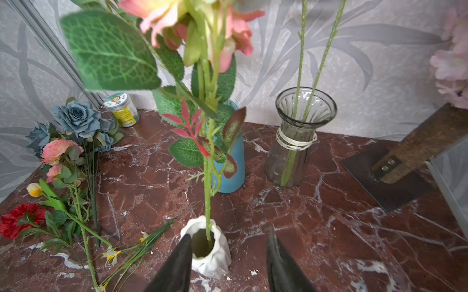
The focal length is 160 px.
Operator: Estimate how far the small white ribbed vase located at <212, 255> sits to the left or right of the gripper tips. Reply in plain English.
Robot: Compared with the fingertips, the small white ribbed vase located at <212, 255> sits off to the side by 1.9 centimeters to the left.
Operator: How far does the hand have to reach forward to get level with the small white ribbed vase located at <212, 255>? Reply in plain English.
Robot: The forward distance from the fingertips along the approach axis to the small white ribbed vase located at <212, 255> is 5.6 centimeters.
